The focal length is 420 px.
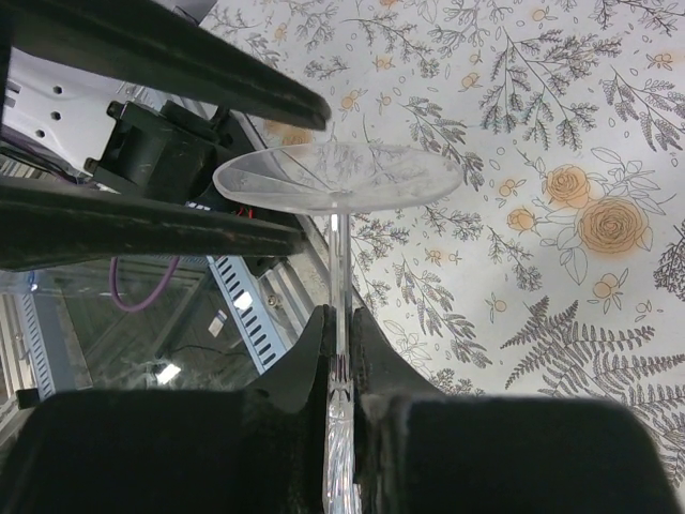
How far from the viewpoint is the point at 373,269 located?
0.364 meters

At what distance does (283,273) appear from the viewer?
412mm

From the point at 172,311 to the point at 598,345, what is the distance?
1.432ft

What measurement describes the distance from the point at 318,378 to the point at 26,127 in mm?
329

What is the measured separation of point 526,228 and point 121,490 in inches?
12.49

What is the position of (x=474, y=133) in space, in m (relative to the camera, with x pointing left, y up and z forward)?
(-0.103, 0.103, 0.336)

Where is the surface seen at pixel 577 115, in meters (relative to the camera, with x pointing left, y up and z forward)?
(-0.167, 0.106, 0.300)

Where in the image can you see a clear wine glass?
(336,177)

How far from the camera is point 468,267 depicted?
12.77 inches

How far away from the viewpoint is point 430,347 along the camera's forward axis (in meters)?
0.331

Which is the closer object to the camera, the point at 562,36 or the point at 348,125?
the point at 562,36

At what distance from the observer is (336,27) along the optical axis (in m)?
0.420

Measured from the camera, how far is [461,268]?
1.072 feet

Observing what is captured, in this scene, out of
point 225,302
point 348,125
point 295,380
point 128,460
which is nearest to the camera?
point 128,460

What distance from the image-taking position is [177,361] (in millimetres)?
479

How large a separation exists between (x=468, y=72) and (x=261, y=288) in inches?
10.73

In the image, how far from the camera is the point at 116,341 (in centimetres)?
54.9

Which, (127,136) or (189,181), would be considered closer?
(127,136)
